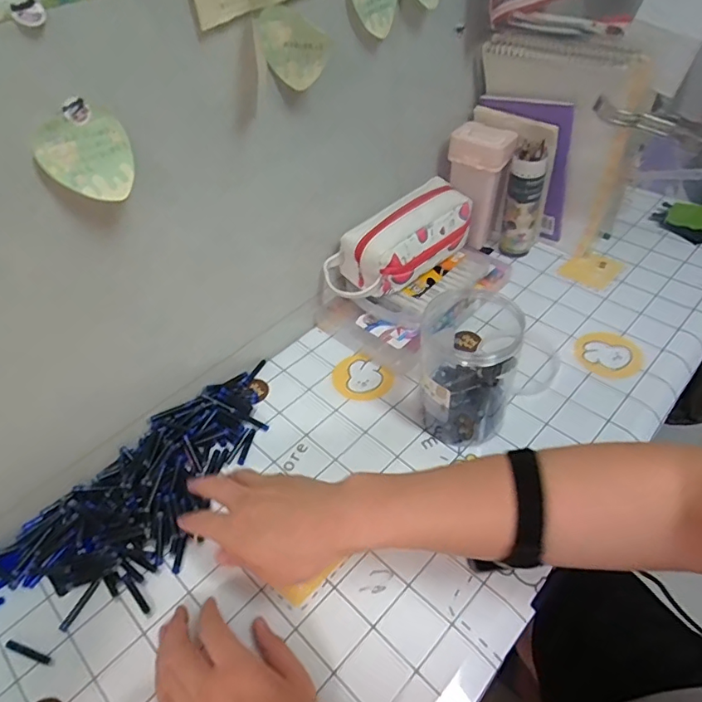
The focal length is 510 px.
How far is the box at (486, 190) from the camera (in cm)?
77.4
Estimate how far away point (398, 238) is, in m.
0.626
